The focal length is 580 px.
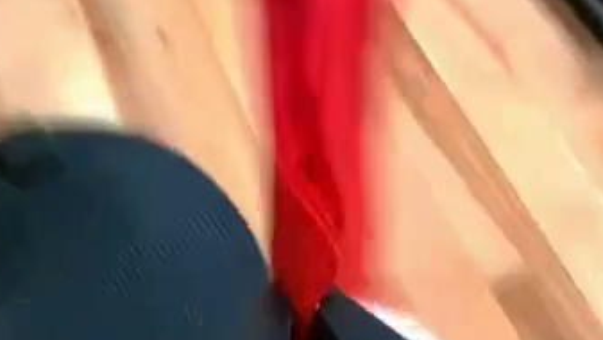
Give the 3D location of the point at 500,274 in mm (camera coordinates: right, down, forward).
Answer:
(122, 66, 367)

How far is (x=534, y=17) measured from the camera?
1.447ft

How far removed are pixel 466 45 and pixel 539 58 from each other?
0.165ft

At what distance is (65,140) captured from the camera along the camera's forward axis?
457 mm

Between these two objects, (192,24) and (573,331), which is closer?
(573,331)

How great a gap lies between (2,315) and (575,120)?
420 millimetres

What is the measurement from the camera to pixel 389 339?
8.0 cm

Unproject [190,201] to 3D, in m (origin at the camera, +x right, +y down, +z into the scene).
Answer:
(-0.081, 0.023, 0.417)

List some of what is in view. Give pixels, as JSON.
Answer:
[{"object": "cloth", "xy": [303, 165]}]

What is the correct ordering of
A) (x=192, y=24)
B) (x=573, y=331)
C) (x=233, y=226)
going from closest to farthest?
(x=573, y=331) < (x=233, y=226) < (x=192, y=24)

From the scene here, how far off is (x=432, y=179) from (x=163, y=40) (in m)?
0.247

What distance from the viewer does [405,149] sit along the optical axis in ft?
1.353

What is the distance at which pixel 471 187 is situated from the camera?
0.394 meters

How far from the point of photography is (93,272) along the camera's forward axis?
403 millimetres

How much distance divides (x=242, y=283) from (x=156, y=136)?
0.139 m

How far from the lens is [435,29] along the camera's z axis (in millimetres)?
450

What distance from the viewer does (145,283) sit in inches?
15.51

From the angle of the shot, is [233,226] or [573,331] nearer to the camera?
[573,331]
